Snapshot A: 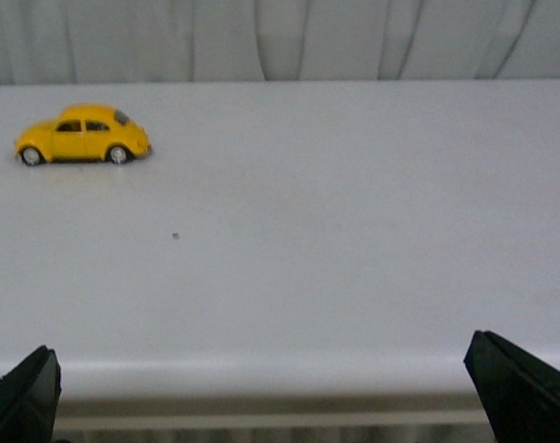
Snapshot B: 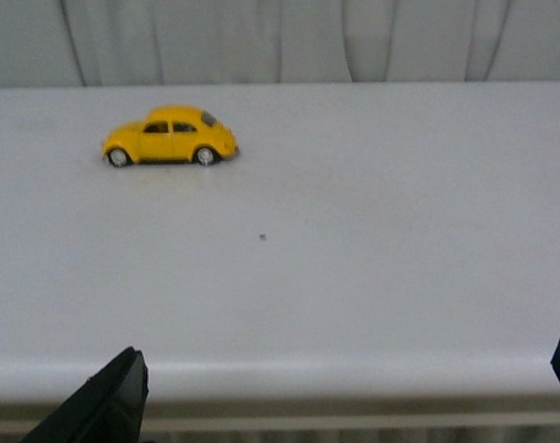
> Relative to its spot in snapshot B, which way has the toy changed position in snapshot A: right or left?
left
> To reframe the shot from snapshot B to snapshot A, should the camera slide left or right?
right
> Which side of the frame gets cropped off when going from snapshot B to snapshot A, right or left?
left
